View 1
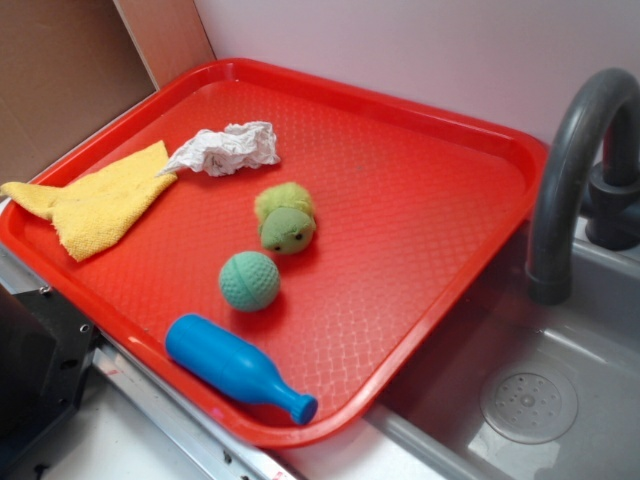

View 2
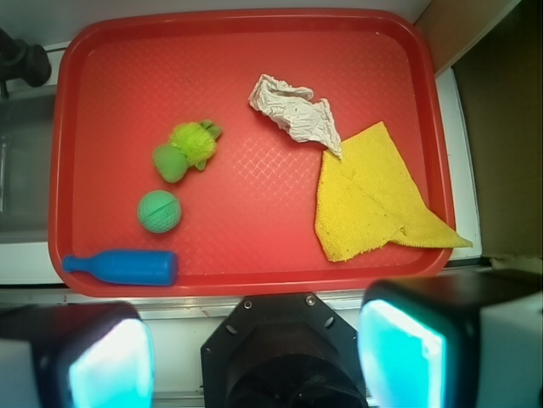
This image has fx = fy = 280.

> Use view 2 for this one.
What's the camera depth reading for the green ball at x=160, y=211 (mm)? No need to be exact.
248
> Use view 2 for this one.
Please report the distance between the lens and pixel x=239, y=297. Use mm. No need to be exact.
264
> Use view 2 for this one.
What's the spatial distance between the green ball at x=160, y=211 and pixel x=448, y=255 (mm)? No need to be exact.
286
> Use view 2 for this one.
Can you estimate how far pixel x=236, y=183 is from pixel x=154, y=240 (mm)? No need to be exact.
101
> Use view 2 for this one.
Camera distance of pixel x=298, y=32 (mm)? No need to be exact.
307
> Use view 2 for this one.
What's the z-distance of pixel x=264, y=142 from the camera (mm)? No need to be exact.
292
